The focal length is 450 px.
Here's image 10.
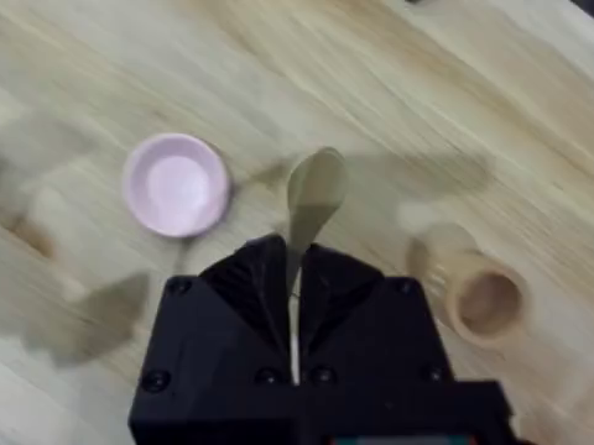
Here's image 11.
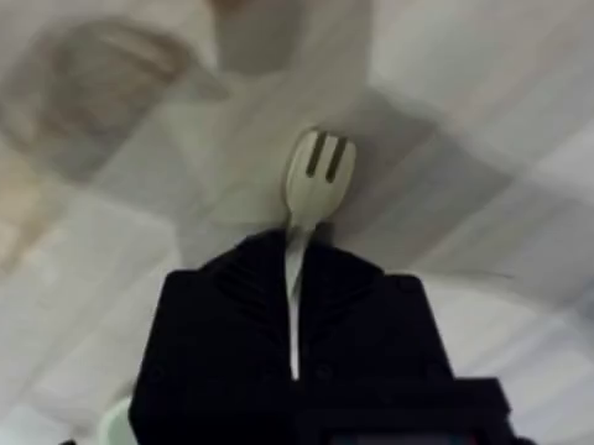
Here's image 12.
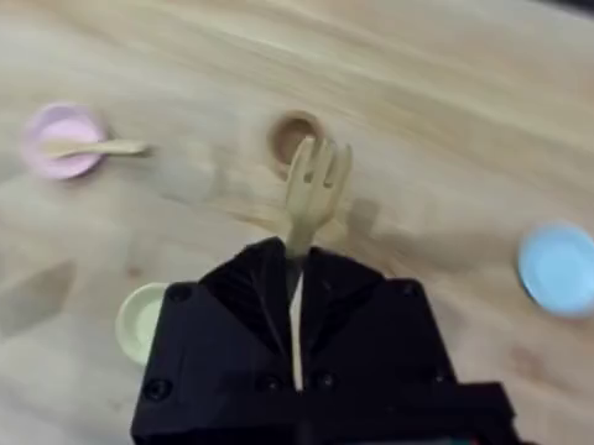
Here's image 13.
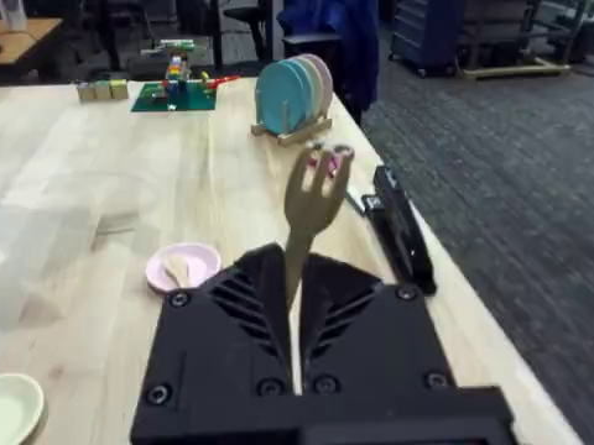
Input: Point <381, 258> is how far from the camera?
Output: about 20.2 inches
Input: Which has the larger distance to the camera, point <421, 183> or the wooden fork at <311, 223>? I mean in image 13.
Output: point <421, 183>
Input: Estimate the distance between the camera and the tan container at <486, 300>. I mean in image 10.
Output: about 12.8 inches
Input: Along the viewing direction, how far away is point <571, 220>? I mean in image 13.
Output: about 83.3 inches
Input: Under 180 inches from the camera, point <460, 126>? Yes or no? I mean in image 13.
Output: yes
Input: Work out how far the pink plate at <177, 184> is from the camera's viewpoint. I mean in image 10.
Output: about 13.9 inches
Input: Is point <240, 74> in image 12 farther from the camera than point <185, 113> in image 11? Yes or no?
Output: yes
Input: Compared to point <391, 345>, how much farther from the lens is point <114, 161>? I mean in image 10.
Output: about 8.3 inches
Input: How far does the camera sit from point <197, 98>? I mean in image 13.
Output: about 36.3 inches
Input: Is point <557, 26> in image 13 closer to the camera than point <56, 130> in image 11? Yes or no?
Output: no
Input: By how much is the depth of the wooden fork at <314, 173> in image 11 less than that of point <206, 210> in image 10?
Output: 5.8 inches
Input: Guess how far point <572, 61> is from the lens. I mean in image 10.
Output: about 14.1 inches
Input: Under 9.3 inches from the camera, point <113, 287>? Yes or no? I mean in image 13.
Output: no
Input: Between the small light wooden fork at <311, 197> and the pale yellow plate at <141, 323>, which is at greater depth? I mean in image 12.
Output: the pale yellow plate
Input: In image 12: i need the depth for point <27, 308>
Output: about 17.6 inches
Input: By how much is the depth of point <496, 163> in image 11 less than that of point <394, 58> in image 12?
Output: 10.3 inches
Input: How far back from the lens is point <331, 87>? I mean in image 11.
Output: about 6.9 inches
